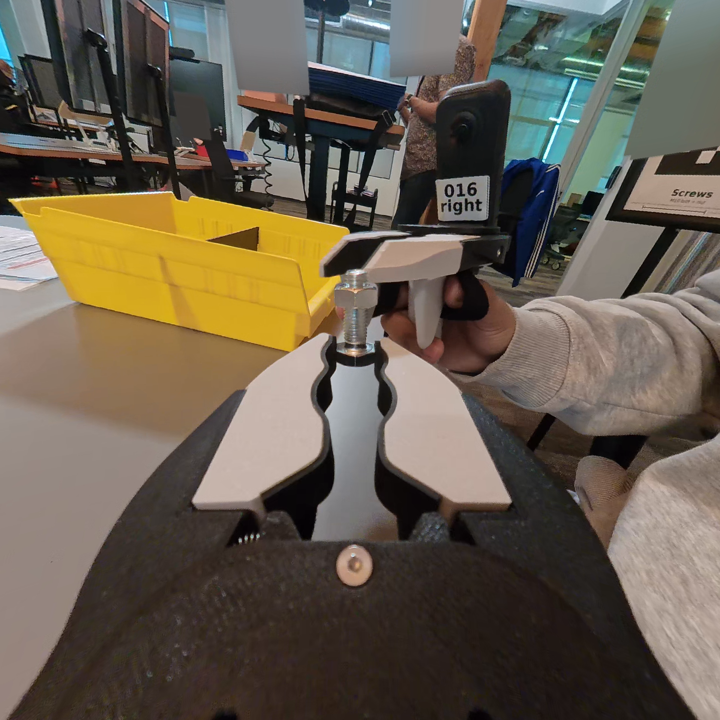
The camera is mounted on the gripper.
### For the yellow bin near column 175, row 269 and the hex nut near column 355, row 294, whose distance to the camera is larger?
the yellow bin

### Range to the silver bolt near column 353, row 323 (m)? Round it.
approximately 0.12 m

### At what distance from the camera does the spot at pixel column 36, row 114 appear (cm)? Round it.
approximately 278 cm

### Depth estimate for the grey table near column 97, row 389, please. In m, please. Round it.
approximately 0.24 m

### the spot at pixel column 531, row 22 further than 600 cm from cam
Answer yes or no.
no

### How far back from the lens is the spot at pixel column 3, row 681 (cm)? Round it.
approximately 11 cm

